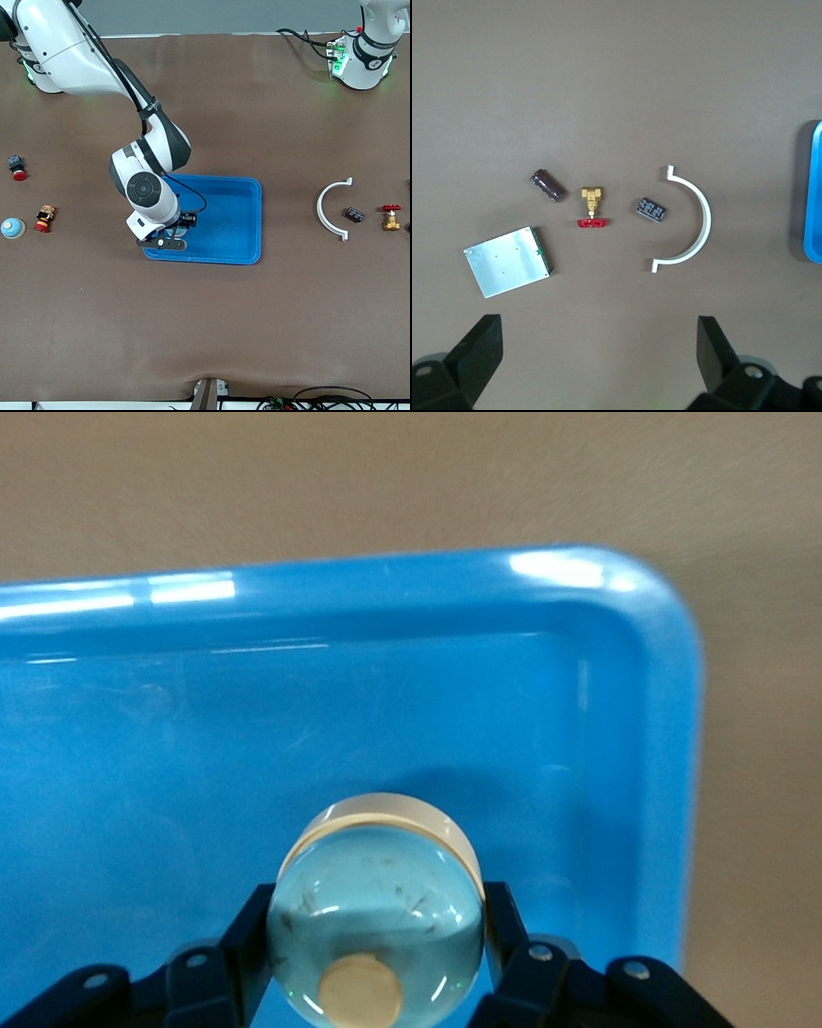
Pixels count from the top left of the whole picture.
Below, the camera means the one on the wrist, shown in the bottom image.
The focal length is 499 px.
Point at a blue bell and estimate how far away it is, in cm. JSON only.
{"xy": [379, 908], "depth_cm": 11.6}
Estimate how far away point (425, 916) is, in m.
0.117
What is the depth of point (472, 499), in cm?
15.7
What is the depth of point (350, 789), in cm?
18.1
